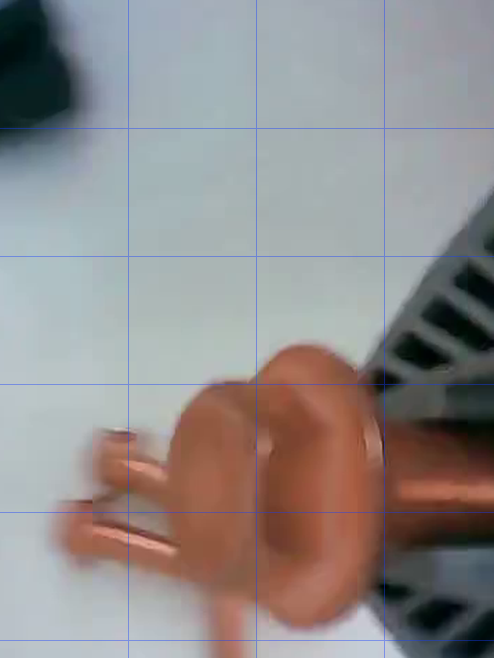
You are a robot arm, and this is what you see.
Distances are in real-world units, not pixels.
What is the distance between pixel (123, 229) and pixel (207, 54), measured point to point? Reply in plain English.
approx 0.111 metres
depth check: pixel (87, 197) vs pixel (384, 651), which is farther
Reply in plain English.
Looks like pixel (384, 651).
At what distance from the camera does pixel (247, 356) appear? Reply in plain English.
Maybe 0.354 metres.
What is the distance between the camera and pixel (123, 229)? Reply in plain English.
Somewhere near 0.331 metres.
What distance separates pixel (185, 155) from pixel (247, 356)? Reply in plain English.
They're about 0.118 metres apart.
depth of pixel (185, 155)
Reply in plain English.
Estimated at 0.343 metres.
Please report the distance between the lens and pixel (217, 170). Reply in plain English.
That's 0.349 metres.
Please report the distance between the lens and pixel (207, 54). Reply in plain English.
I'd say 0.347 metres.
